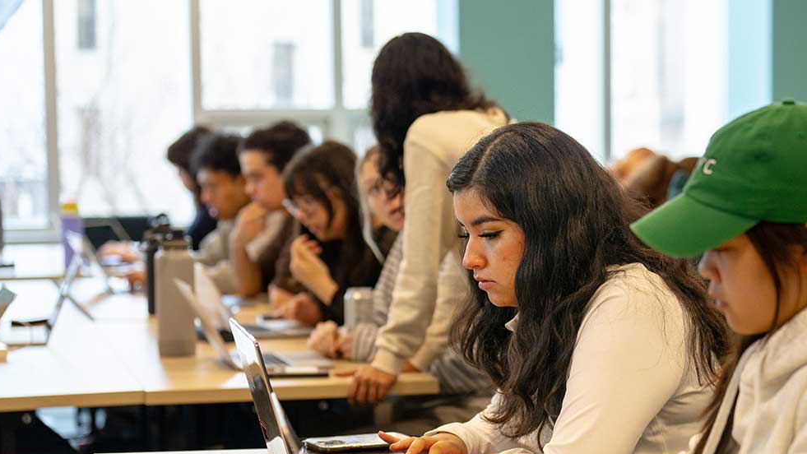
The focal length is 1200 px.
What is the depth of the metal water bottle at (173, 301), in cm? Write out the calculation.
Edge pixels: (173, 238), (177, 357)
Physical size: about 30.6 cm
Apparent size = sqrt((177 - 173)^2 + (357 - 238)^2) = 119 px
Distance from the camera = focal length * physical size / apparent size = 1200 * 30.6 / 119 = 308.6 cm
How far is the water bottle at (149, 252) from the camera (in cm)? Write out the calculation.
Edge pixels: (166, 215), (147, 312)
Physical size: about 33.2 cm
Apparent size = sqrt((166 - 147)^2 + (312 - 215)^2) = 99 px
Distance from the camera = focal length * physical size / apparent size = 1200 * 33.2 / 99 = 402.4 cm
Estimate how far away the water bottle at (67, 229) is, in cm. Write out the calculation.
Edge pixels: (64, 201), (68, 267)
Physical size: about 28.8 cm
Apparent size = sqrt((68 - 64)^2 + (267 - 201)^2) = 66 px
Distance from the camera = focal length * physical size / apparent size = 1200 * 28.8 / 66 = 523.6 cm
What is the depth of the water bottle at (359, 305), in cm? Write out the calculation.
Edge pixels: (355, 287), (355, 327)
Physical size: about 10.8 cm
Apparent size = 327 - 287 = 40 px
Distance from the camera = focal length * physical size / apparent size = 1200 * 10.8 / 40 = 324.0 cm
